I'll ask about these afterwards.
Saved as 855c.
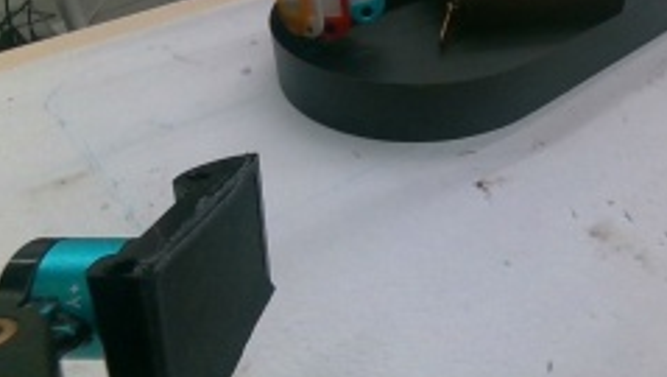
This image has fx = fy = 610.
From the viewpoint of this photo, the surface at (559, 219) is 8.8 in away.
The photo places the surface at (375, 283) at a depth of 8.3 in.
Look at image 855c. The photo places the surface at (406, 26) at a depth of 14.2 in.
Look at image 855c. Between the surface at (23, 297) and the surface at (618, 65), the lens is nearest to the surface at (23, 297).
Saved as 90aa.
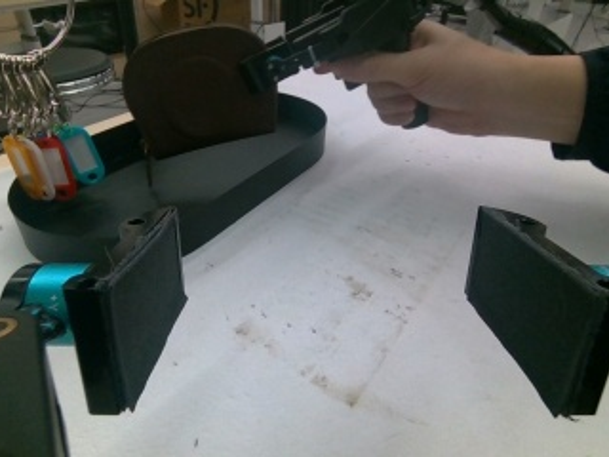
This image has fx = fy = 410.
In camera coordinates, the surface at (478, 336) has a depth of 9.2 in.
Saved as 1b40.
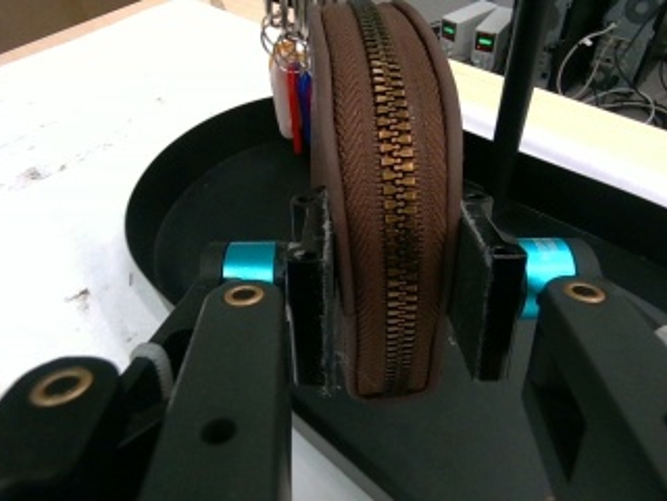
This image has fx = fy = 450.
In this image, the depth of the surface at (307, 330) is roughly 3.5 in.
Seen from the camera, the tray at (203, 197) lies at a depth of 10.0 in.
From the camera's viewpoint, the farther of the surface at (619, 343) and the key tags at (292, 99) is the key tags at (292, 99).
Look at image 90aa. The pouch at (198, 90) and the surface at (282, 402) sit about 8.5 in from each other.
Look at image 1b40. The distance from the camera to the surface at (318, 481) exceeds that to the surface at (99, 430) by 4.0 in.
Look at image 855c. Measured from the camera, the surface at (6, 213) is 10.4 in away.
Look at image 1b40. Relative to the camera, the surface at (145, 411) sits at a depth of 2.4 in.
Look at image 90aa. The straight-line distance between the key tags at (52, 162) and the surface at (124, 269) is 10.2 in.
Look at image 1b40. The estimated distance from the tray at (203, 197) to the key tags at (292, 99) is 2.9 in.
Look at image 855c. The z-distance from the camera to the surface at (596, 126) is 10.5 in.
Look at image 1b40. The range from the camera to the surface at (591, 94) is 52.9 in.
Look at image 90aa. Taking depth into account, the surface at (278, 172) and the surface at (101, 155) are 6.3 in apart.
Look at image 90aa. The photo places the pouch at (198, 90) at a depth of 11.5 in.
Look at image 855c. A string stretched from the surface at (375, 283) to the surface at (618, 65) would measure 7.6 in.
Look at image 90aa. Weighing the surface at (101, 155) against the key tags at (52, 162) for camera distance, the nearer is the key tags at (52, 162).
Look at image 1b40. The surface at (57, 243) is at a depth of 9.7 in.
